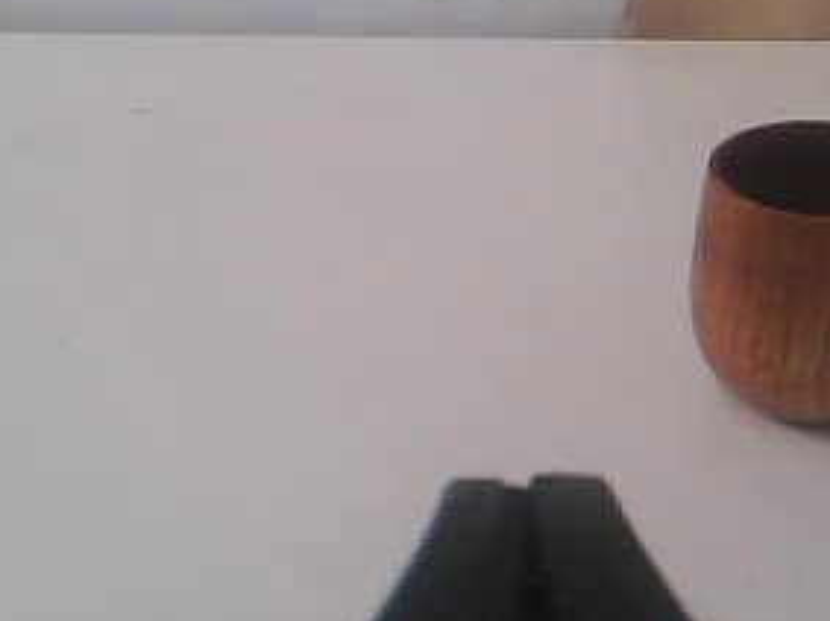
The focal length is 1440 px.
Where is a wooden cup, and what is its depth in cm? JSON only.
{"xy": [813, 244], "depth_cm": 41.0}
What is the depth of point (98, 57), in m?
0.74
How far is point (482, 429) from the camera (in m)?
0.45
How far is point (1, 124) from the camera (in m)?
0.67
